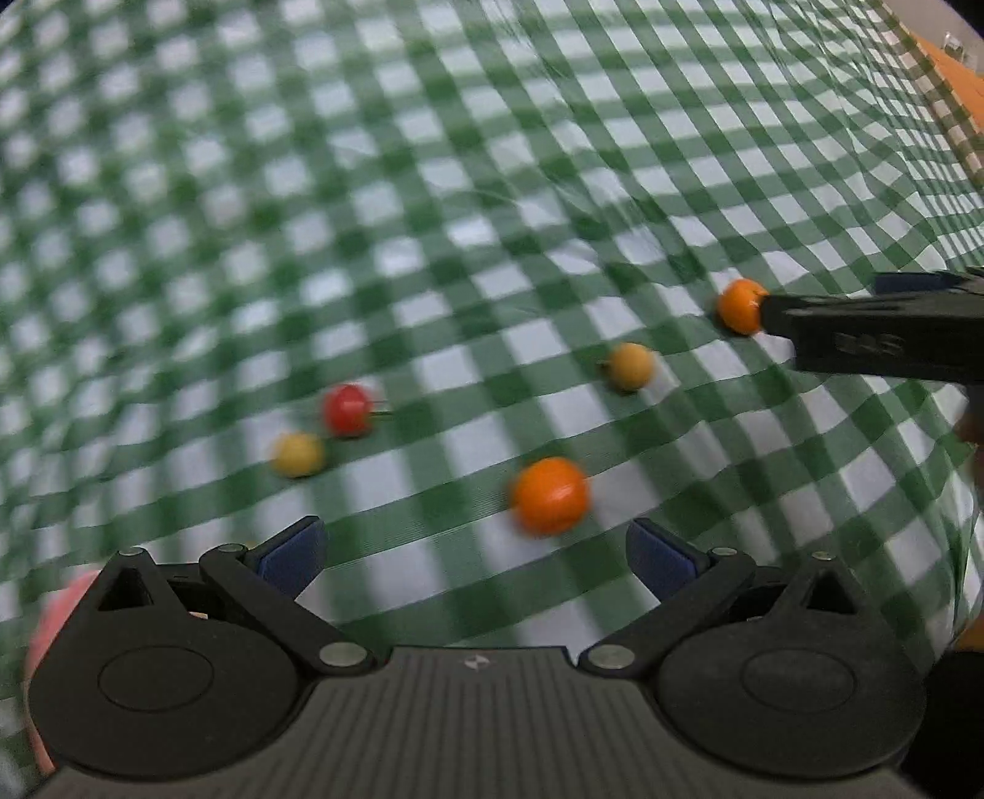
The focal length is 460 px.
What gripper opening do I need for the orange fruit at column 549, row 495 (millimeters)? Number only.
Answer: 39
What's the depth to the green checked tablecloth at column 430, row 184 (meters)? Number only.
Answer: 0.342
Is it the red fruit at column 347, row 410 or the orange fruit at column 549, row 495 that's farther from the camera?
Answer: red fruit
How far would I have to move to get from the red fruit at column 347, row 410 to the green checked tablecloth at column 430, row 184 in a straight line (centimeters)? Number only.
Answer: 20.8
